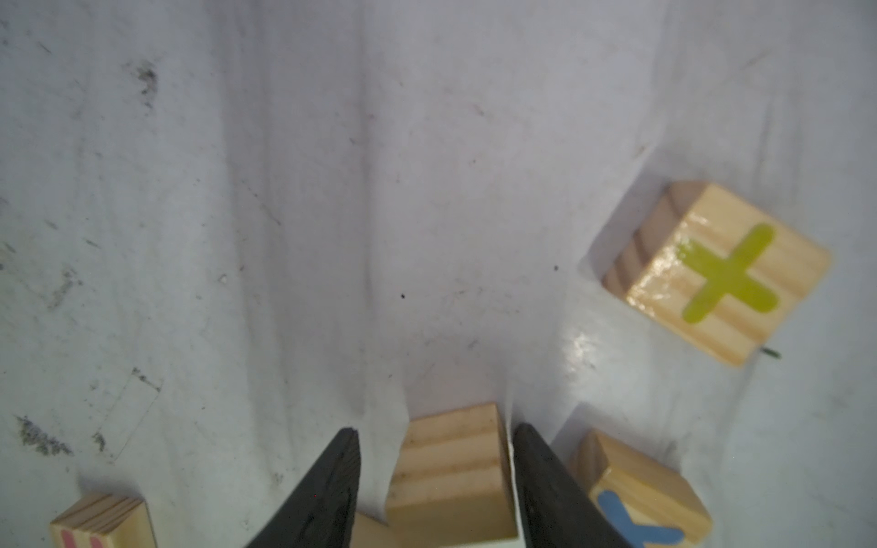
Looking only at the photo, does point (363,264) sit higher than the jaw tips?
Yes.
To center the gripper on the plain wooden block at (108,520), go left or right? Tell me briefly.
From what I can see, left.
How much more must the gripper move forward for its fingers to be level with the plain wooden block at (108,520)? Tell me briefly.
0.006 meters in the pointing direction.
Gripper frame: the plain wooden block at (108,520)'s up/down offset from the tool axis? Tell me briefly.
Move 0.054 meters down.
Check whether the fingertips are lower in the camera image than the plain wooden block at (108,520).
No.
